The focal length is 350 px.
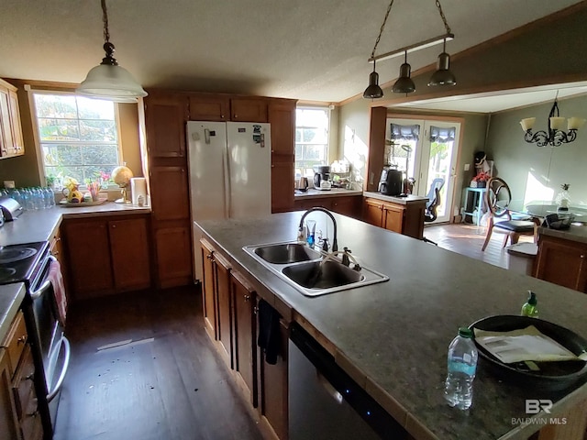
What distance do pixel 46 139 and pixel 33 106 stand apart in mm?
319

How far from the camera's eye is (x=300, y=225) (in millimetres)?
2225

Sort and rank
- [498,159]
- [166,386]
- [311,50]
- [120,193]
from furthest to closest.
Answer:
[498,159] → [120,193] → [311,50] → [166,386]

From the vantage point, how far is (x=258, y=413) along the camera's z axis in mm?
1926

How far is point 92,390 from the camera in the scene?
2195mm

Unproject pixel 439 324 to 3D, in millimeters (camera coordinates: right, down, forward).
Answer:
(502, 360, 1217)

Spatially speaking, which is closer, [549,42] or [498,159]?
[549,42]

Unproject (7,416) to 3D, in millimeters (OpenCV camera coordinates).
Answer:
(-1036, 713, 1286)

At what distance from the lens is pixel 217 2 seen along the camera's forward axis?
2301mm

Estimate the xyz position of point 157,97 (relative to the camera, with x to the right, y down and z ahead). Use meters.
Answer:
(-1.29, -1.16, 3.35)

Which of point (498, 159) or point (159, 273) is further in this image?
point (498, 159)

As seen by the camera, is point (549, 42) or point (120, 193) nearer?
point (549, 42)

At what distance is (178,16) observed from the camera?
2.40 meters

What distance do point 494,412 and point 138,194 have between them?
3566 mm

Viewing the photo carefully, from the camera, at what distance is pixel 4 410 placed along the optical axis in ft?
4.13

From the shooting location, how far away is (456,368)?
89 cm

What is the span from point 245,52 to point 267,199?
1.51m

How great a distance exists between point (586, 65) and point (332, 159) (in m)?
3.10

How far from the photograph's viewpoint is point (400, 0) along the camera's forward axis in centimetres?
252

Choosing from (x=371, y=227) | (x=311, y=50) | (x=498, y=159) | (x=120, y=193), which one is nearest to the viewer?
(x=371, y=227)

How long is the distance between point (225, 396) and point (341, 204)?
10.0ft

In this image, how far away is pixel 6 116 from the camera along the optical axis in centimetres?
294

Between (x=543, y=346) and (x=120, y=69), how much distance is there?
207 cm
